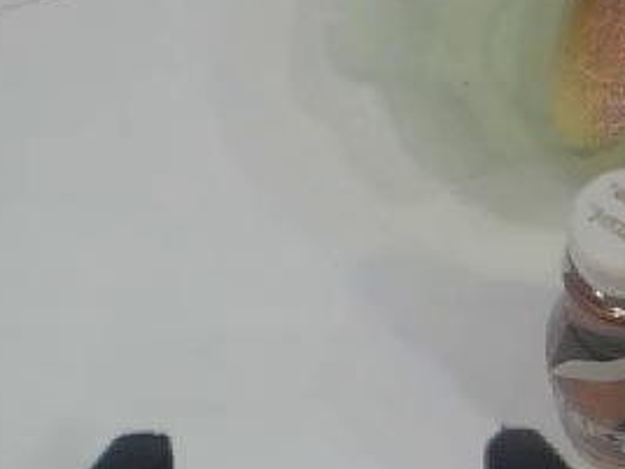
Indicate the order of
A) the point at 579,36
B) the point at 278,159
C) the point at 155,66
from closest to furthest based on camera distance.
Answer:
the point at 579,36
the point at 278,159
the point at 155,66

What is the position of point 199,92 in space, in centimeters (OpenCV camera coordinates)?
(-5.6, -7.0, 56.0)

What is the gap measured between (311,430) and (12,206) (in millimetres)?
196

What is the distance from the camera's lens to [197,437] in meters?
0.480

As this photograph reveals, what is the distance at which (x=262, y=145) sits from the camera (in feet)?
1.760

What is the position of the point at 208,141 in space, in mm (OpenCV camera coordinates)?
(-50, -45, 545)

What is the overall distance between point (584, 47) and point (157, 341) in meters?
0.219

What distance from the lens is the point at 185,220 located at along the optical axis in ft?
1.735

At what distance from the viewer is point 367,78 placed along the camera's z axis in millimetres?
474

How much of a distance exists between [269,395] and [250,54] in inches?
6.94

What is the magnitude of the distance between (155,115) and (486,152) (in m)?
0.172

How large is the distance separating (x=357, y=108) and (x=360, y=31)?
0.050m

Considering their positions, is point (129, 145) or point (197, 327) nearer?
point (197, 327)

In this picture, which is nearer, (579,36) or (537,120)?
(579,36)

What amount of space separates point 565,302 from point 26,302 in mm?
281

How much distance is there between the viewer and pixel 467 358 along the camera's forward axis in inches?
18.28

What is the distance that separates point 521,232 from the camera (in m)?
0.483

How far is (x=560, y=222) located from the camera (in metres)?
0.479

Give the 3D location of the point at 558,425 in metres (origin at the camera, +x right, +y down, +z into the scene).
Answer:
(0.094, 0.073, 0.443)

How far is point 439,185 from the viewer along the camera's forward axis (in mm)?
503

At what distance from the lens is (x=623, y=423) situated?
0.361 meters

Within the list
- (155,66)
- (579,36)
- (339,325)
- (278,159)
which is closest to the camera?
(579,36)
